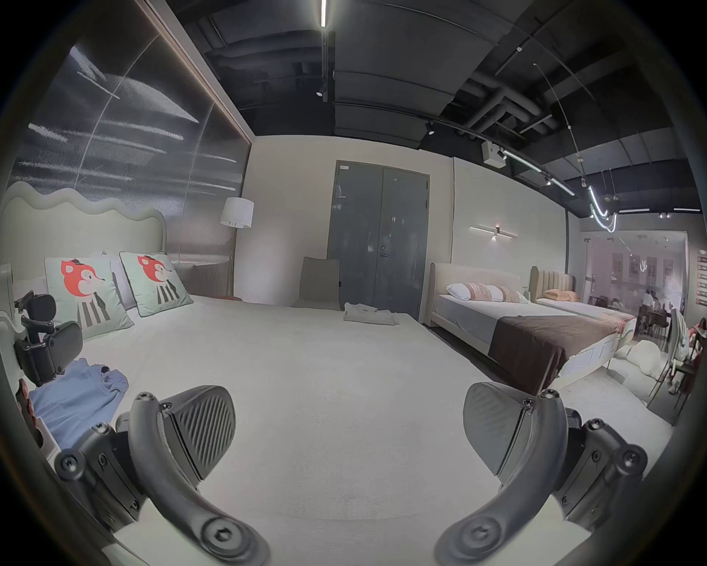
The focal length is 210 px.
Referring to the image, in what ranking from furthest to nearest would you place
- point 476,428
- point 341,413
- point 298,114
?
1. point 298,114
2. point 341,413
3. point 476,428

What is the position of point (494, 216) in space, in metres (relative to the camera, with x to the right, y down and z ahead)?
(2.464, -1.191, 3.009)

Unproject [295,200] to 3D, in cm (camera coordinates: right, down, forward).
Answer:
(-82.4, -118.0, 274.0)

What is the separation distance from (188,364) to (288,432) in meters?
0.385

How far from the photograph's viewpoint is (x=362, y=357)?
2.294 ft

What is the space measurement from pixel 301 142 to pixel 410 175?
1.739 metres

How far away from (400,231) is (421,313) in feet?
4.196

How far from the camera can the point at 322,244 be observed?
2850 mm

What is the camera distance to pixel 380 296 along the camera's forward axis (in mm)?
3019

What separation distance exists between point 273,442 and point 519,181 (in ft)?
16.454

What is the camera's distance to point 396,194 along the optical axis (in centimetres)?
287.4

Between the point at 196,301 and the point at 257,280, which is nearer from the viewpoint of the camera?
the point at 196,301

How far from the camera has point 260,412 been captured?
0.360m

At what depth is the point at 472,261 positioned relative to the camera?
119.73 inches

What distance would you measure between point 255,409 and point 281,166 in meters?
3.163

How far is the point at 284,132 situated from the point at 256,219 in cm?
148.9

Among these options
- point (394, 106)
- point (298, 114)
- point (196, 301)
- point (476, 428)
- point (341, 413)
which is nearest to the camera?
point (476, 428)

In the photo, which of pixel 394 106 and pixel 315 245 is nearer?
pixel 394 106

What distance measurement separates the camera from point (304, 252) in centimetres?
282.6

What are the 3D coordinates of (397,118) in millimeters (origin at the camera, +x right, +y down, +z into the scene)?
(571, -2159, 2147)

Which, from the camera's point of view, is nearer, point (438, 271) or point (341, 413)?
point (341, 413)

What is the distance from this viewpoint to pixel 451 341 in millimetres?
2257

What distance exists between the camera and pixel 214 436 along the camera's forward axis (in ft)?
0.246
